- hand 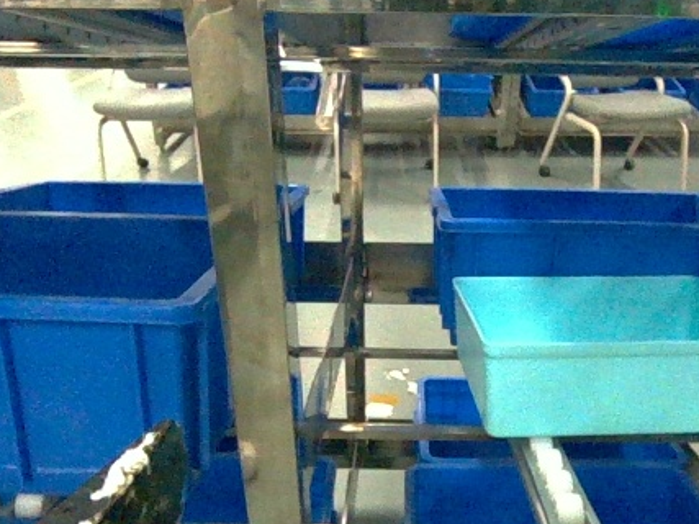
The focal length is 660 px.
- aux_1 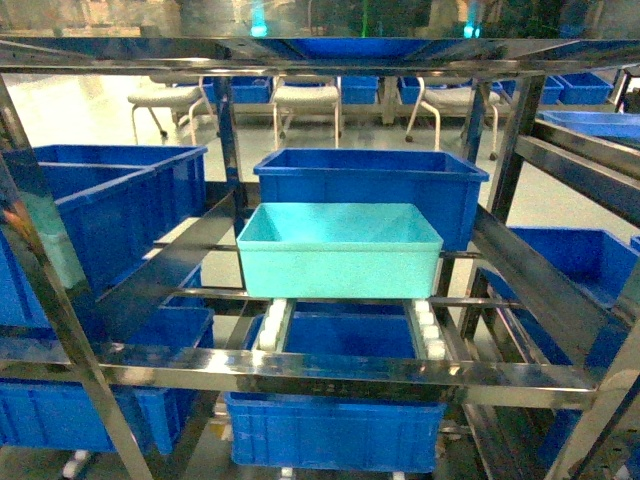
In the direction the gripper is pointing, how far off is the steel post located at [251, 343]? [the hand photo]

0.254 metres.

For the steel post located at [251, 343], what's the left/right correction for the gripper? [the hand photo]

0.099 metres left.

